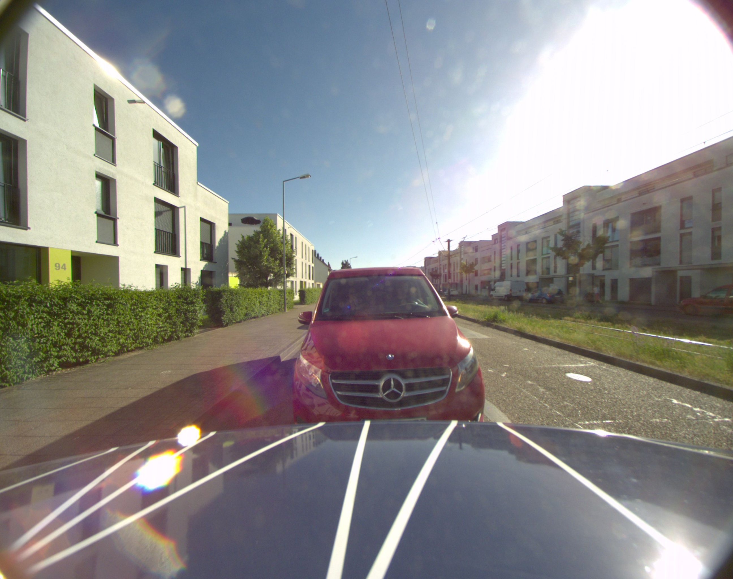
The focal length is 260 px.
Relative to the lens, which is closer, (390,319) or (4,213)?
(390,319)

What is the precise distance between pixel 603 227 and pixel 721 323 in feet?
65.5

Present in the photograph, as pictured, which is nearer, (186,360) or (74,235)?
(186,360)

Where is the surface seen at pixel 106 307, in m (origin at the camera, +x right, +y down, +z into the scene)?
(-5.21, 0.31, 5.14)

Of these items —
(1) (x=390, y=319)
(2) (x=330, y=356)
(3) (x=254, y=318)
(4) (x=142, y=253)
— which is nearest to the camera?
(2) (x=330, y=356)

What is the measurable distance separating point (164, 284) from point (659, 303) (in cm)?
3239

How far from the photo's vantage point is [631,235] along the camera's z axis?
24523 mm

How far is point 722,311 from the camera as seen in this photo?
12837mm

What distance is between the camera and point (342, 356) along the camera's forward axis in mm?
2397

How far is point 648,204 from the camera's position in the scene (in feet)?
75.3

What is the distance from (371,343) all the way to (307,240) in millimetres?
39102

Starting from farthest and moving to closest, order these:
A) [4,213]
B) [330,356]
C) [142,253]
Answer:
[142,253] → [4,213] → [330,356]

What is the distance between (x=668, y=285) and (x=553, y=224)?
17.1 metres

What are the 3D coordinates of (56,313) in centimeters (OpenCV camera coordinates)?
(-521, 36, 430)

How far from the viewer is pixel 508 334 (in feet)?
27.1

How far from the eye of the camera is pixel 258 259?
1607 centimetres

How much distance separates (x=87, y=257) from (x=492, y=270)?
5692 centimetres

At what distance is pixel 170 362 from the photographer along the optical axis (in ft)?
18.4

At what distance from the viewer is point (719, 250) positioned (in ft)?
60.5

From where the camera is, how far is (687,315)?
14.3 meters

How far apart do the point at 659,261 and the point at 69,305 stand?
3521cm

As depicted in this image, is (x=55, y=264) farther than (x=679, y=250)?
No

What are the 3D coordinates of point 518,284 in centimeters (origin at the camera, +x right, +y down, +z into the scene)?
(1802, -90, 3077)
